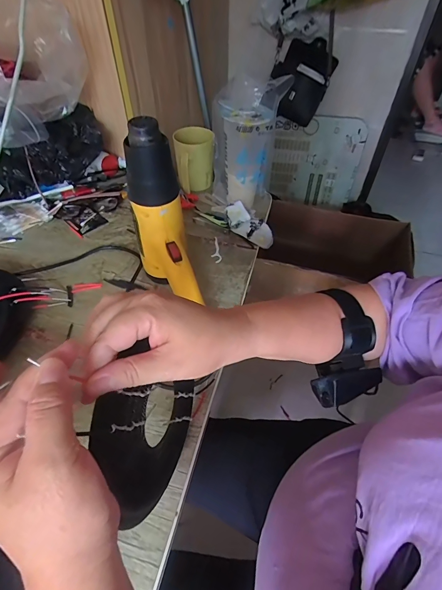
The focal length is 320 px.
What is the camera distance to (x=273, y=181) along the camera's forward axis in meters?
1.463

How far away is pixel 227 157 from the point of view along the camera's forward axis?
1.916 ft

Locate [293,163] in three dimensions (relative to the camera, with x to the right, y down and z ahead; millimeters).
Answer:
(315, -573, 1387)

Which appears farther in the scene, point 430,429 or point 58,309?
point 58,309

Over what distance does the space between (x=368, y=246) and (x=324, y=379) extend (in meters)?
0.963

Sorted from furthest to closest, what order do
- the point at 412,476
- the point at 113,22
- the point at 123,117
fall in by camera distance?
1. the point at 123,117
2. the point at 113,22
3. the point at 412,476

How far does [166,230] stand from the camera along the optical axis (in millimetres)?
434

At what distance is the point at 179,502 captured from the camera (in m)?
0.328

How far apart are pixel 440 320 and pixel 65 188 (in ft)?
2.332

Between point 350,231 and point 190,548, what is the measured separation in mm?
995

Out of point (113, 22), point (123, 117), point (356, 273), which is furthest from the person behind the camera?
point (356, 273)

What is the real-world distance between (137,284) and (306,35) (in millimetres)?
1136

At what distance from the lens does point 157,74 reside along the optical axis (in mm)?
704

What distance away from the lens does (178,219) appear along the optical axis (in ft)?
1.437

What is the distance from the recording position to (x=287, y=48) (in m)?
1.138

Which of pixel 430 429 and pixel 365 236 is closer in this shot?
pixel 430 429

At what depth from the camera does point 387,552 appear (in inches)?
7.72

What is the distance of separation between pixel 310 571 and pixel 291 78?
2.063ft

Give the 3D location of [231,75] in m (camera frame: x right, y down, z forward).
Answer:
(0.041, -0.855, 1.237)

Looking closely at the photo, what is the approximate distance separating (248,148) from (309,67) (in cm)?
88.1

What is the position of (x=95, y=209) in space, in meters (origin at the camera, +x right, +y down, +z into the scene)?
(-0.259, -0.176, 0.656)

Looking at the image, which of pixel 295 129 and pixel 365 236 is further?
pixel 295 129

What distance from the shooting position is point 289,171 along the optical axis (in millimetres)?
1420
